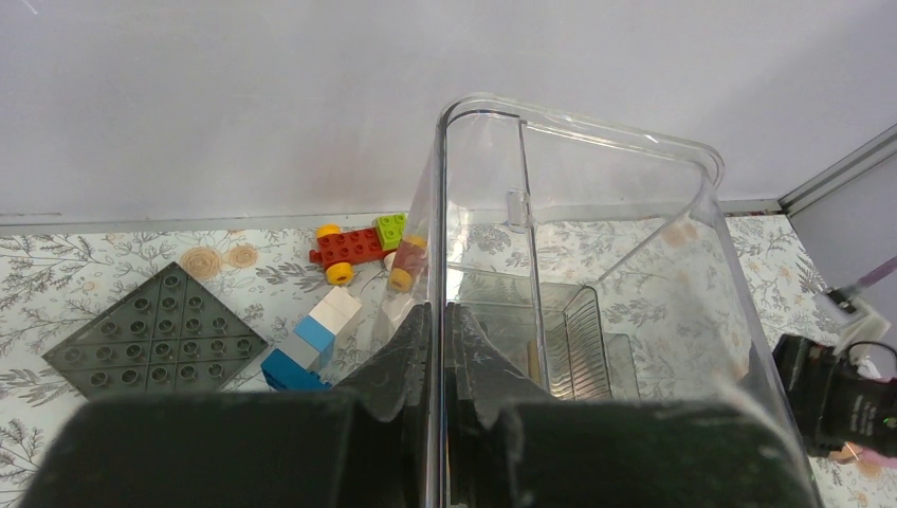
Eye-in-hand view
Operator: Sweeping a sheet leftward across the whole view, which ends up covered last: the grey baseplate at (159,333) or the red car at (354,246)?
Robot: the grey baseplate
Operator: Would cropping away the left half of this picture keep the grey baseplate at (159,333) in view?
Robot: no
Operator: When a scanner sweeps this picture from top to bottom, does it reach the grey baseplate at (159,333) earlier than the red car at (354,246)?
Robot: no
